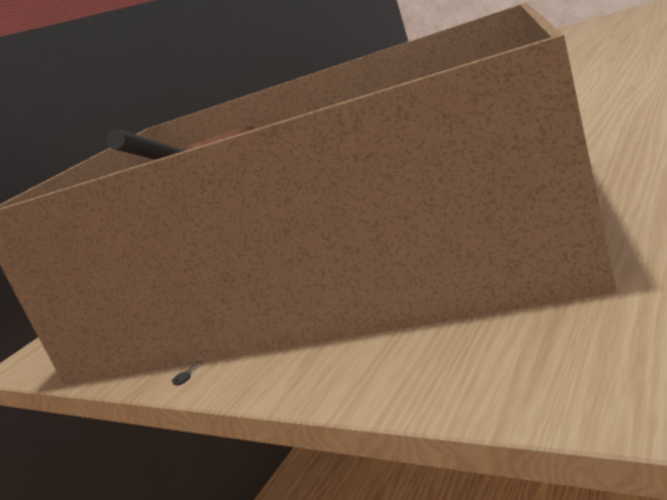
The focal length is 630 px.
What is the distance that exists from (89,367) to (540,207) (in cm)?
51.4

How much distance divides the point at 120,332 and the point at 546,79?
49.3 cm

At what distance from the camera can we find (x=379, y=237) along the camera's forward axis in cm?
57.4

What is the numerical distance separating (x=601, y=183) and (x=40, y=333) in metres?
0.684

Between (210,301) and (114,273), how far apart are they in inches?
4.26

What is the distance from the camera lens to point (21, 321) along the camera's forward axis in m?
1.051

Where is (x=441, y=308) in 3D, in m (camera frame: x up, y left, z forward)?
(-0.054, -0.099, 0.591)

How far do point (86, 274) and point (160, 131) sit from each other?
16.05 inches

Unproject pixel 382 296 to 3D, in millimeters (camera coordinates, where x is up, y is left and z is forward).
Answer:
(-43, -45, 598)

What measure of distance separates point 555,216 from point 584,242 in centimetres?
3.3

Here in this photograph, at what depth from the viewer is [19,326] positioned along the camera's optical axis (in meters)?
1.047

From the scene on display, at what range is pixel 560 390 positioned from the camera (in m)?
0.458

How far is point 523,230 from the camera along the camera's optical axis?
54.5 cm

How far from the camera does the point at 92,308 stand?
677 millimetres

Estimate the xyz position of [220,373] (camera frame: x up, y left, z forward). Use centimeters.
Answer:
(-12.5, 11.6, 64.0)

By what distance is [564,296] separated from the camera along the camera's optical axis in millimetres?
562

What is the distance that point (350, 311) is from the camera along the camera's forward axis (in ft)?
2.007

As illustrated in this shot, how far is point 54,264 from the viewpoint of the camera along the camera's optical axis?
663 millimetres
